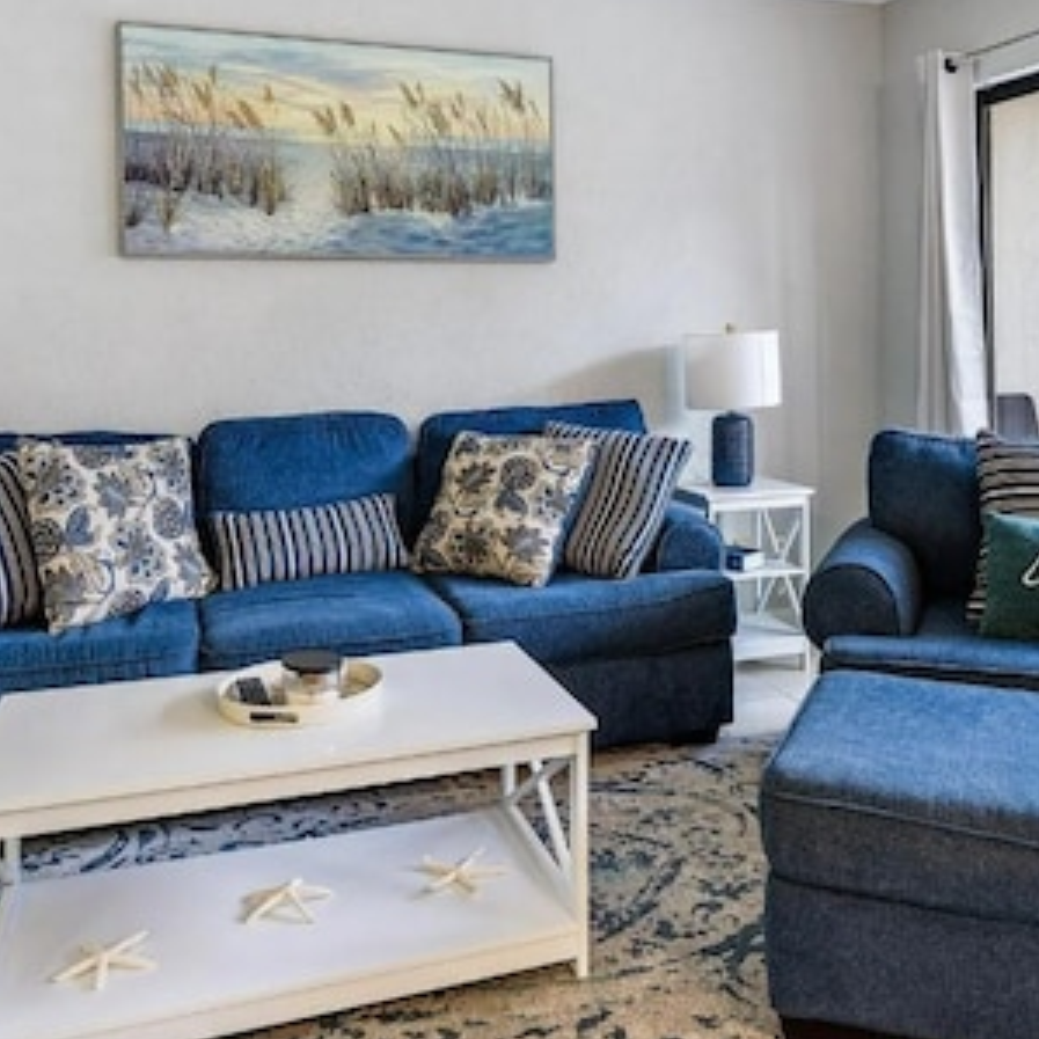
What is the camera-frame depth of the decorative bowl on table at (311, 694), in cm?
204.8
